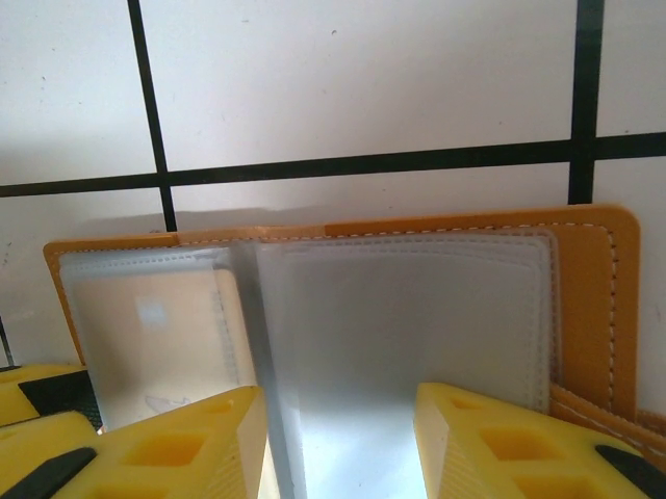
Give me the range from the camera to pixel (x=204, y=92).
101 mm, roughly.
Check whether pixel (x=564, y=393) lies at a greater depth than pixel (x=104, y=73). Return a boolean.
false
Please compute the straight-line distance between pixel (x=564, y=393) and pixel (x=646, y=174).
Around 42 mm.
